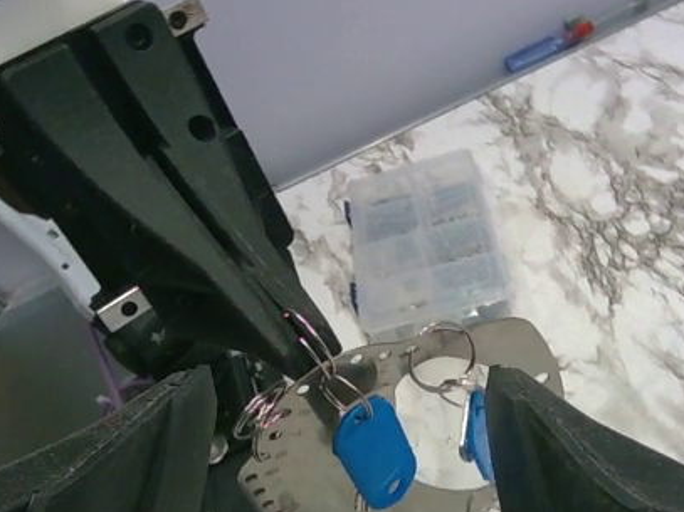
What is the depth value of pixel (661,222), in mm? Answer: Somewhere near 595 millimeters.
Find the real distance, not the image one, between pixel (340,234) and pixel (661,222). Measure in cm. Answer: About 32.5 centimeters.
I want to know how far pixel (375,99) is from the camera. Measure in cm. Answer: It's about 85.3 centimeters away.
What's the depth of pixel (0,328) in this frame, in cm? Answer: Its depth is about 82.2 centimeters.
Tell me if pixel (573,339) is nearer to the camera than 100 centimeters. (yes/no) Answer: Yes
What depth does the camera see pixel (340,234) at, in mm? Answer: Somewhere near 731 millimeters.
